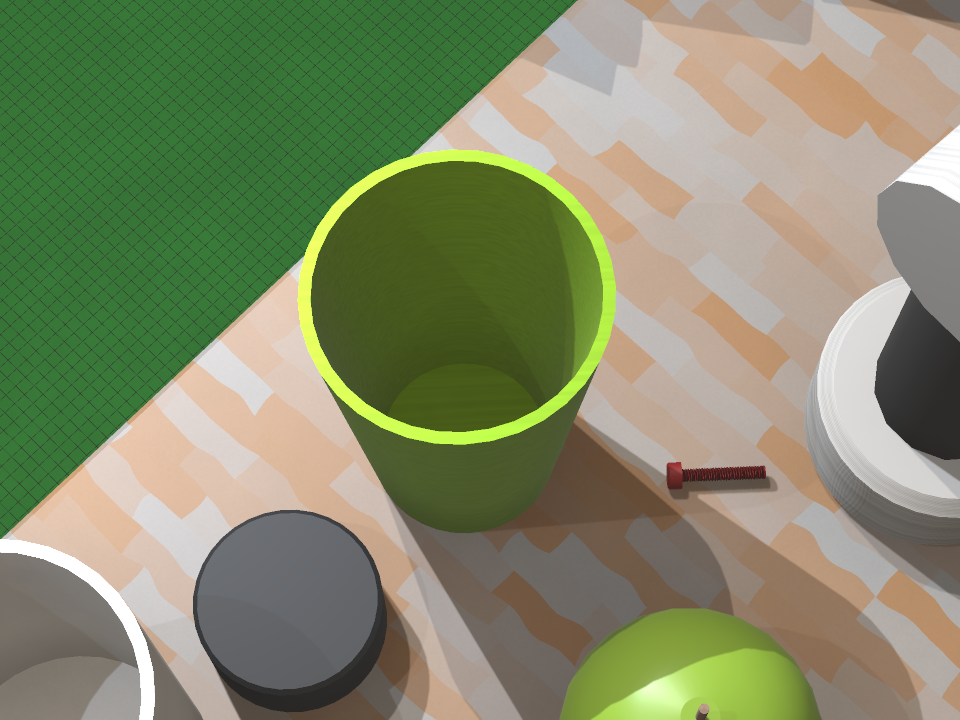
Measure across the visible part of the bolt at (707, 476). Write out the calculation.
Actual size ≈ 2.8 cm
Edge pixels: (666, 476), (765, 476)
Size in pixels = 765 - 666 = 99 px
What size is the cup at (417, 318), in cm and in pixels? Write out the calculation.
Actual size ≈ 7.3 cm
Edge pixels: (301, 268), (585, 392)
Size in pixels = sqrt((585 - 301)^2 + (392 - 268)^2) = 310 px
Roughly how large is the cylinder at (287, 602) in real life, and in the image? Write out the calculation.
Actual size ≈ 5.4 cm
Edge pixels: (242, 523), (342, 697)
Size in pixels = sqrt((342 - 242)^2 + (697 - 523)^2) = 201 px
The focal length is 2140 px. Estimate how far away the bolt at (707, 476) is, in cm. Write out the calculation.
Depth = focal length * actual size / size in pixels = 2140 * 2.8 / 99 = 60.5 cm
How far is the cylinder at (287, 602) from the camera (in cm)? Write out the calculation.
Depth = focal length * actual size / size in pixels = 2140 * 5.4 / 201 = 57.5 cm
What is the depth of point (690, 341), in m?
0.618
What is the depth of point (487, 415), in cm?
60.6
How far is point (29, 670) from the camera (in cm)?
58.2
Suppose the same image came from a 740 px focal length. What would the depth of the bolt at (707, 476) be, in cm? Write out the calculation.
Depth = focal length * actual size / size in pixels = 740 * 2.8 / 99 = 20.9 cm
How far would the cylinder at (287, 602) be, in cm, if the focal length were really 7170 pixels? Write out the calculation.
Depth = focal length * actual size / size in pixels = 7170 * 5.4 / 201 = 192.6 cm
